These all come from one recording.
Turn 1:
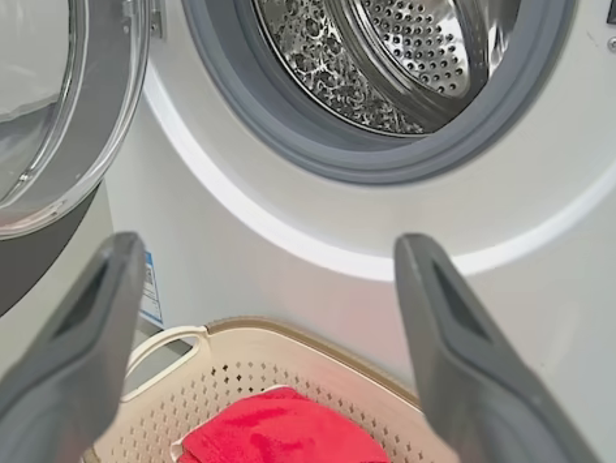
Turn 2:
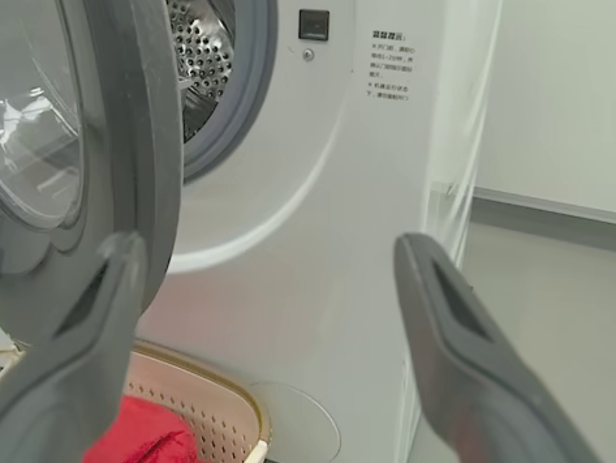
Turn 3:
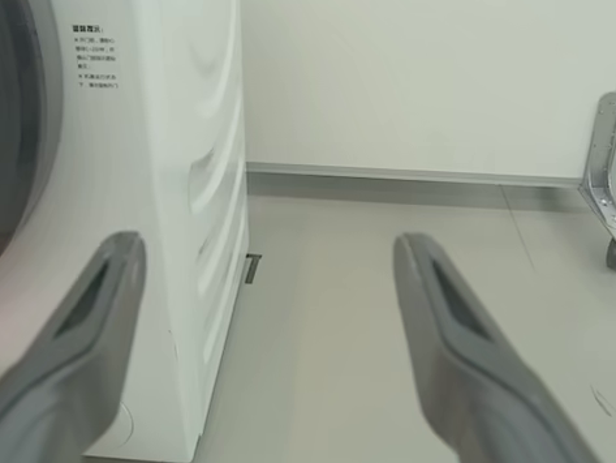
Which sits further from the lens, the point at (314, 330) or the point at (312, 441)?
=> The point at (314, 330) sits farther back.
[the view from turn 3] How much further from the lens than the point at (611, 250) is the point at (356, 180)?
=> The point at (356, 180) sits 276 mm further back.
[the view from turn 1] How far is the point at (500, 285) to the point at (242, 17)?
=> That's roughly 292 mm.
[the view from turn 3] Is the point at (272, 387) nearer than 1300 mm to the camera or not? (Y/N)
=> Y
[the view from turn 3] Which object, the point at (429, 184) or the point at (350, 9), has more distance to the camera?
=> Farther: the point at (429, 184)
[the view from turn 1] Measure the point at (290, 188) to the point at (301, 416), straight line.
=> Close to 188 mm.
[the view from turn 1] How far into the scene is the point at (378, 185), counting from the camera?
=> Around 504 mm.
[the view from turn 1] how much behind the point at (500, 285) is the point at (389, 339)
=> About 74 mm.
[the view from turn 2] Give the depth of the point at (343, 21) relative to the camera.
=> Somewhere near 434 mm.
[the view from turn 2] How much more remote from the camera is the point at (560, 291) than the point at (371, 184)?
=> Looks like 505 mm.
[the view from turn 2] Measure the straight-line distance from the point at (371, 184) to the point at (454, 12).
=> I get 124 mm.
